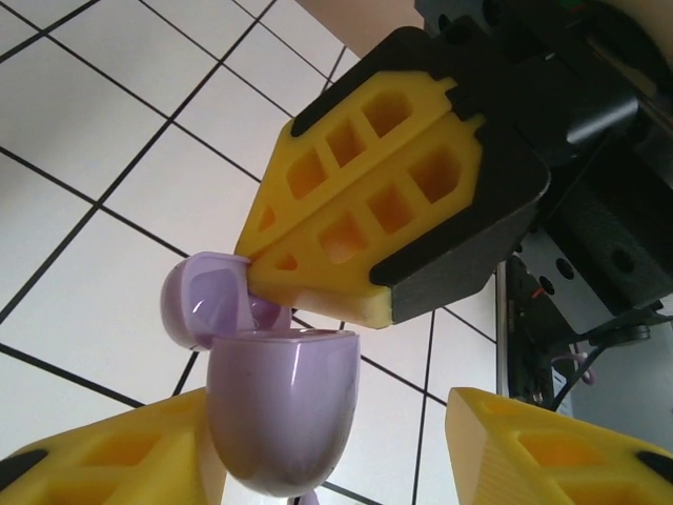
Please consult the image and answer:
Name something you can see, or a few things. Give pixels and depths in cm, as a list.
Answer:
- lilac charging case (280,405): 6.9 cm

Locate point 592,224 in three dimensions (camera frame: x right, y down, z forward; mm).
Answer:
(63, -7, 101)

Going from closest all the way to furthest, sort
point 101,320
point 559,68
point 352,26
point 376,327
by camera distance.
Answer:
point 559,68 < point 376,327 < point 101,320 < point 352,26

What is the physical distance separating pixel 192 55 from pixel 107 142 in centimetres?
13.6

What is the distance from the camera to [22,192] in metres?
0.246

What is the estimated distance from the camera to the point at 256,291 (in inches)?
3.99

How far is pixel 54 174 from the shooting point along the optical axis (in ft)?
0.855

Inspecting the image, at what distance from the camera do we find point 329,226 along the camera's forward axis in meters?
0.094

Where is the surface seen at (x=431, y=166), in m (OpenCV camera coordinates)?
(0.021, -0.019, 0.089)

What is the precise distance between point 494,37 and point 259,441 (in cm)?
9.9

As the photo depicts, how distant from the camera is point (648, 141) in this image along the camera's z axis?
0.082 metres

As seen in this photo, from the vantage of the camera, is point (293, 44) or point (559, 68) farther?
point (293, 44)

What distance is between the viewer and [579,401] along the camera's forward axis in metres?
0.526

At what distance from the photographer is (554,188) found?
0.098 metres

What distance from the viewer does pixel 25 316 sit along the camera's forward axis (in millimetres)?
222

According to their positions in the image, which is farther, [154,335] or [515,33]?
[154,335]

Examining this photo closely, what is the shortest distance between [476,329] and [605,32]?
0.403 m

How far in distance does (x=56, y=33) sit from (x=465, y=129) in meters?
0.346
